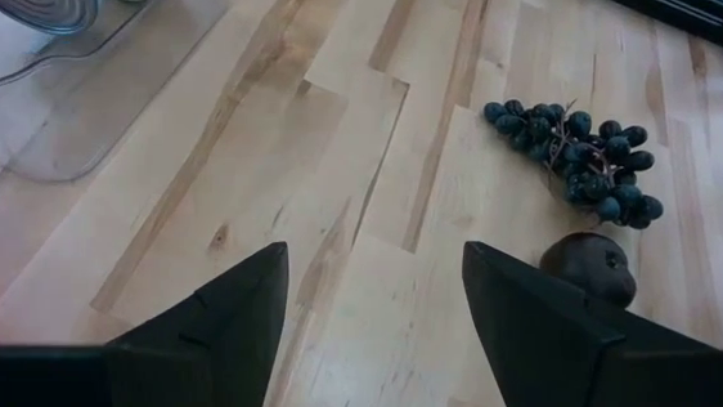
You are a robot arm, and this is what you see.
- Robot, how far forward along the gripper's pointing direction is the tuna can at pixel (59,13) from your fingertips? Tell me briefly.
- Still 21.4 centimetres.
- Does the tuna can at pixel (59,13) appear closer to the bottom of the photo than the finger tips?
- No.
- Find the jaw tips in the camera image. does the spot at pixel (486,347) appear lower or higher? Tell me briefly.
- In the camera image, the spot at pixel (486,347) appears lower than the jaw tips.
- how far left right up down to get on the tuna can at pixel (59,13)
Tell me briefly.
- It needs 20.8 centimetres to the left and 6.9 centimetres up.
